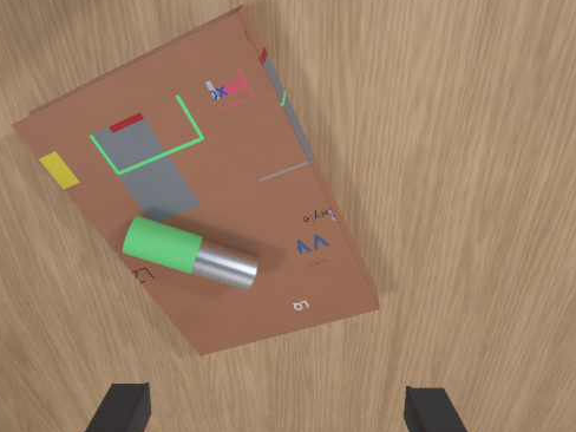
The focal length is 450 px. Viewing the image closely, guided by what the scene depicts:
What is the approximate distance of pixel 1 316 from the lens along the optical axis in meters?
0.326

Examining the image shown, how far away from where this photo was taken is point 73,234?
278mm

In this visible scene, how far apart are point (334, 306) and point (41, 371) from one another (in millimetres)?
250

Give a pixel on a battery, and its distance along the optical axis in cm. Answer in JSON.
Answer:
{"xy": [190, 253], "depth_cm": 23.6}

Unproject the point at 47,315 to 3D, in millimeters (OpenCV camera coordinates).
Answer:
(-172, 71, 323)

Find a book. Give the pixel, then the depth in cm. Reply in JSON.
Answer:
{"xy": [210, 178], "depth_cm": 23.0}

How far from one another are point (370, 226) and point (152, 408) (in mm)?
254

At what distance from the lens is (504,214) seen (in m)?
0.255

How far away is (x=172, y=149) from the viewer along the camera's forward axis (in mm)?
221

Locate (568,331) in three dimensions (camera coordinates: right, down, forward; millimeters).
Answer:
(184, 75, 305)

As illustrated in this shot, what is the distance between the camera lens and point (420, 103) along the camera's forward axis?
0.220 metres

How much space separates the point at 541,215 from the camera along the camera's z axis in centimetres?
25.4

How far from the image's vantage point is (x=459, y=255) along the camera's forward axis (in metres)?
0.273

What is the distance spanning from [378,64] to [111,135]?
133mm

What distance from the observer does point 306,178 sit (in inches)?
8.97
